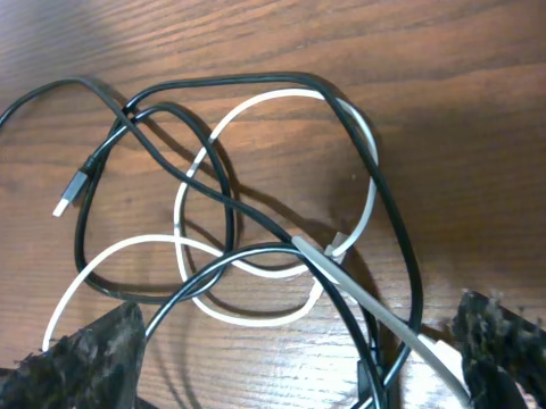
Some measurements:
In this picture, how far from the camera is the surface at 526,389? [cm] 6.0 cm.
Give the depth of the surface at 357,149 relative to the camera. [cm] 16.5 cm.
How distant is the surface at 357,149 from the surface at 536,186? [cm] 7.1 cm.
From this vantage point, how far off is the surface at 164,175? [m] 0.217 m.
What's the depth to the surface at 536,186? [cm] 13.5 cm.
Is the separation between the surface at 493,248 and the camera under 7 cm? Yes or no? No.
